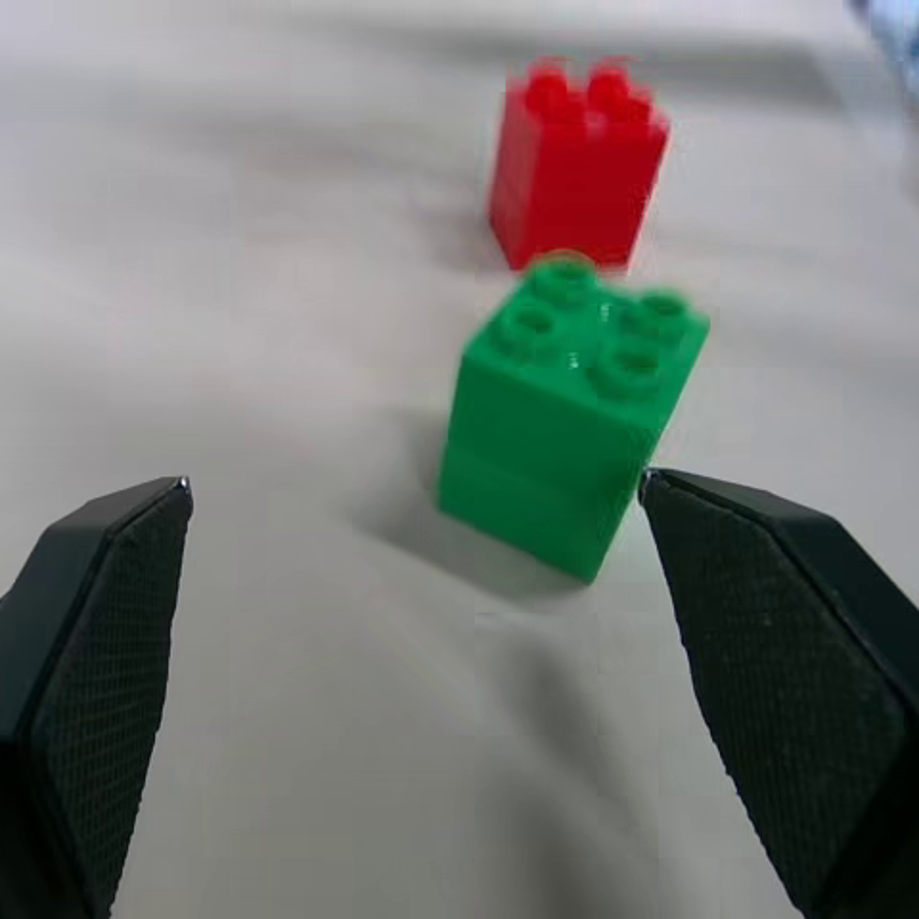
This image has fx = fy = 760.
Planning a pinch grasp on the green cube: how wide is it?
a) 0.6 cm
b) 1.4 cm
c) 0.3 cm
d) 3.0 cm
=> d) 3.0 cm
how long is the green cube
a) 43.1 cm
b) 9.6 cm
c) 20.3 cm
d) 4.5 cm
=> d) 4.5 cm
